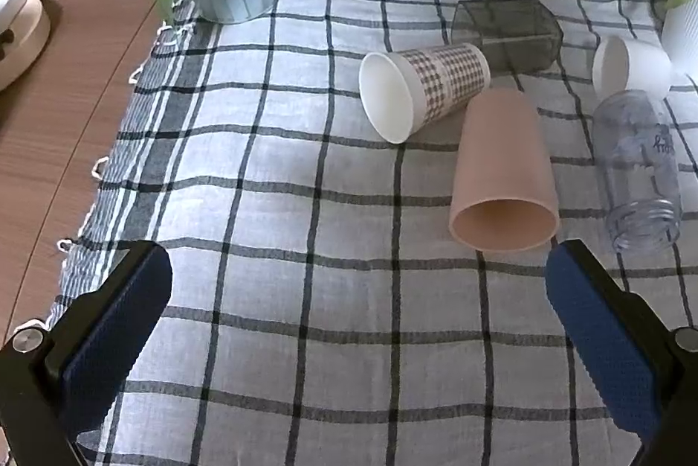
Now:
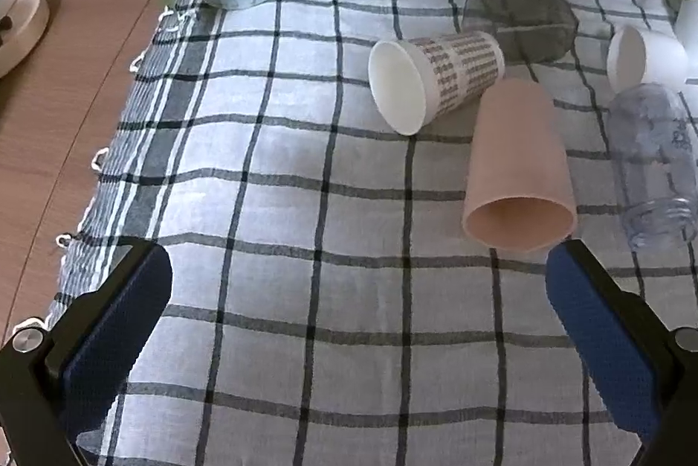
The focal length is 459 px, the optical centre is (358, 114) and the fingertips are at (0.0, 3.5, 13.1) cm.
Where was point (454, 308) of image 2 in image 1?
[443, 308]
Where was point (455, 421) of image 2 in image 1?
[445, 418]
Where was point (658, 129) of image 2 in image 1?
[641, 135]
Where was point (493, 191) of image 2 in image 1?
[478, 195]
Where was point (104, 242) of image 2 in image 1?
[104, 246]
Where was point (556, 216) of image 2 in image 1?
[540, 219]
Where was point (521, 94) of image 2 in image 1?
[506, 103]
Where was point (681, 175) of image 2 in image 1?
[664, 178]
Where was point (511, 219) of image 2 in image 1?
[497, 221]
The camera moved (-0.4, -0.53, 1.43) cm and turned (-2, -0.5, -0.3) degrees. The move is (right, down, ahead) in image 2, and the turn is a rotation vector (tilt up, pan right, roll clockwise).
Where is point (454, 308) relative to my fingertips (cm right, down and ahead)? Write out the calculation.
Same point in image 1: (443, 308)
Lens distortion: noticeable, but triangulation still works here
Corrected for the turn = (443, 308) rotated by (2, 0.5, 0.3) degrees = (445, 290)
Shift in y = 290 − 308 = -18 px
Pixels from centre = 290 − 114 = 176 px
Depth = (focal length × move down − pixels from centre × move ahead) ÷ shift = (459 × (-0.53) − 176 × 1.43) ÷ (-18) = (-243.27 − 251.68) ÷ (-18) = -494.95 ÷ (-18) = 27.5 cm
Right of the camera ≈ 6.3 cm
Down from the camera ≈ 12.6 cm
From the fingertips = (right, down, depth) − fingertips = (6.3, 12.6, 27.5) − (0.0, 3.5, 13.1) = (6.3, 9.1, 14.4) cm
Is that point where the fingertips would close? no
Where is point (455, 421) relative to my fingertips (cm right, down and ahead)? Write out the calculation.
Same point in image 1: (445, 418)
Lens distortion: too large to triangulate
Depth by eye ≈ 22.4 cm
Right of the camera ≈ 5.8 cm
Down from the camera ≈ 18.3 cm
From the fingertips = (right, down, depth) − fingertips = (5.8, 18.3, 22.4) − (0.0, 3.5, 13.1) = (5.8, 14.8, 9.3) cm
Is that point where the fingertips would close? no
